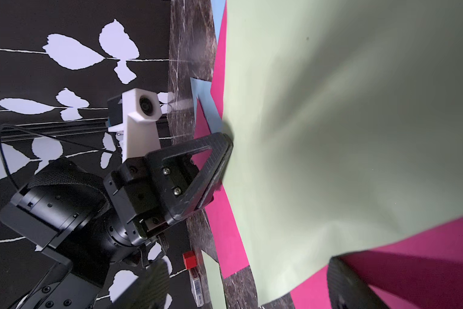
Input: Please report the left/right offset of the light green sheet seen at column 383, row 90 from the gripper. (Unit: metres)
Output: Approximately 0.043 m to the right.
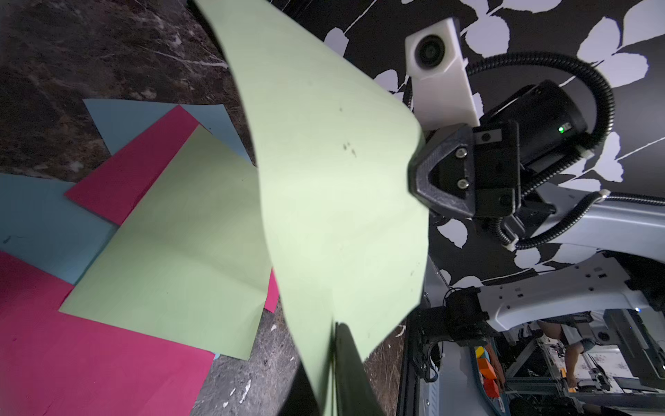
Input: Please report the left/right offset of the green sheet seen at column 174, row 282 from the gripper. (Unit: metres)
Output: Approximately 0.135 m to the left.
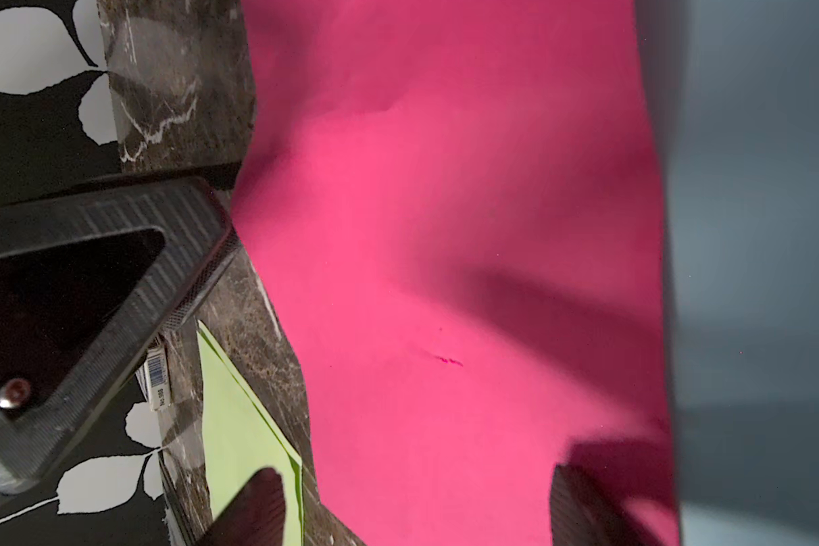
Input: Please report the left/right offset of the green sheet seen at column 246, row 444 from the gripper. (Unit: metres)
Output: Approximately 0.100 m to the left.
